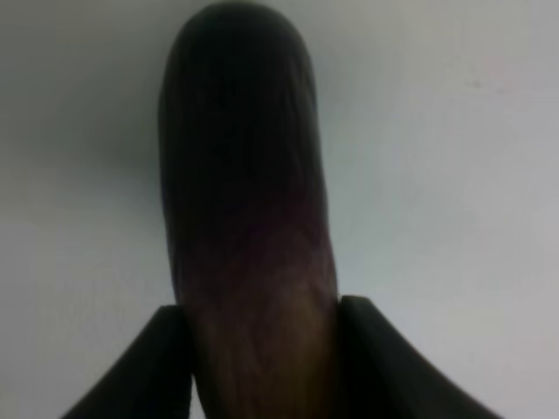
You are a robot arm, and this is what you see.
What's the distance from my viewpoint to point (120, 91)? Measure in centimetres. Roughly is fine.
about 18cm

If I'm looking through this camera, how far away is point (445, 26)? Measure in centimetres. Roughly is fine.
about 19cm

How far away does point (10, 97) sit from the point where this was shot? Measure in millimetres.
about 180mm

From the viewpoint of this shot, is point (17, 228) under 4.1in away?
no

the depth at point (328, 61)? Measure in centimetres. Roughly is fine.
about 19cm

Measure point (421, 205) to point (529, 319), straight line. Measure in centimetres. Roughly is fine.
about 6cm

